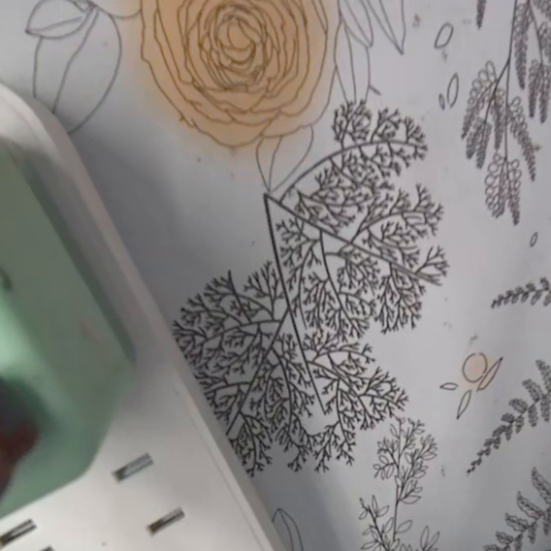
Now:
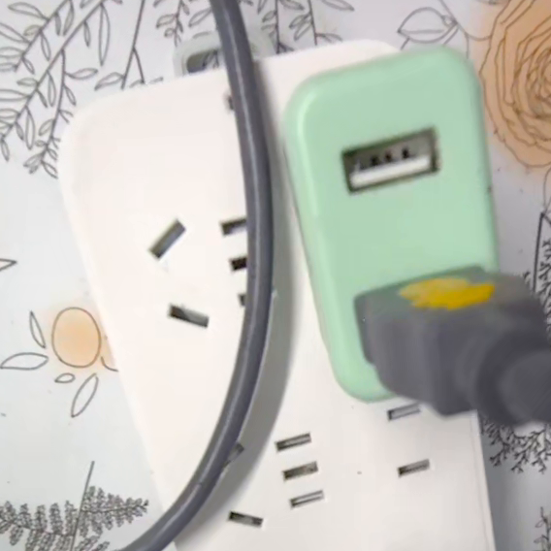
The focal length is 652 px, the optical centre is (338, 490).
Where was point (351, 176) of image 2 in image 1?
out of view
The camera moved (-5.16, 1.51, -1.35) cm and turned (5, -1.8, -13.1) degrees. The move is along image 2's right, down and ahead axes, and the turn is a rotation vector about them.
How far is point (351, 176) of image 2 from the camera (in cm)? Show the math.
Match in image 1: out of view, so can't triangulate
Estimated depth ≈ 8.7 cm
